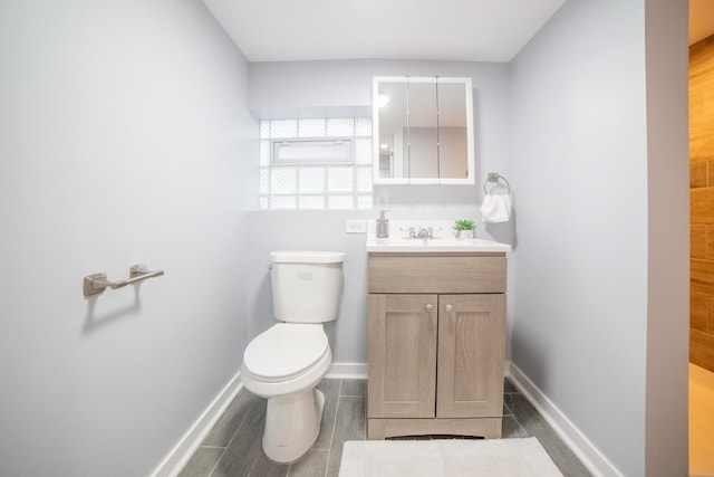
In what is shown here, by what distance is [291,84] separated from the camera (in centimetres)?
171

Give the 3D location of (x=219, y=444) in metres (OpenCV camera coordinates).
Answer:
(-0.65, 0.98, 1.22)

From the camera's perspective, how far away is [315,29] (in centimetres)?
143

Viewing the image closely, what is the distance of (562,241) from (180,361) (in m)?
1.89

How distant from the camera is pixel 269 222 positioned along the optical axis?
5.69ft

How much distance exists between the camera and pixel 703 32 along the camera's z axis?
1478 mm

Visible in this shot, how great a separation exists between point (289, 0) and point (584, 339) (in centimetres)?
210

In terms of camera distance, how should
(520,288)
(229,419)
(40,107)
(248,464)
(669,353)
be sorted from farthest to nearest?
(520,288)
(229,419)
(248,464)
(669,353)
(40,107)

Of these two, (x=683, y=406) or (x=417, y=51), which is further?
(x=417, y=51)

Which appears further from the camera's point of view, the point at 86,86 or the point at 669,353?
the point at 669,353

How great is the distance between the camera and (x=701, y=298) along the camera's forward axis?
160cm

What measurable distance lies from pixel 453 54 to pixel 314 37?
877mm

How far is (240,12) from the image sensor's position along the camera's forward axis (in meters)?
1.33

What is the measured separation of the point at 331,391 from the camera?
1.60 metres

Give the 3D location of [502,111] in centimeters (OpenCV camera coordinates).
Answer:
(98, -85, 172)

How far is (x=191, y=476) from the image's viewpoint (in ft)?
3.48

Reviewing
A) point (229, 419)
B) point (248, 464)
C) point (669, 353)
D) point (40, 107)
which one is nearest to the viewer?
point (40, 107)

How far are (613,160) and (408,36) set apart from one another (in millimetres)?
1211

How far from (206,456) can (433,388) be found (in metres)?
1.07

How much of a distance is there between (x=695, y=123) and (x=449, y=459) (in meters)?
2.45

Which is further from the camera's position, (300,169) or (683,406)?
(300,169)

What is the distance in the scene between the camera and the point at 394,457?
3.71ft

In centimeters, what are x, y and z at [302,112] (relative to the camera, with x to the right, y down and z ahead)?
(-38, -88, 178)
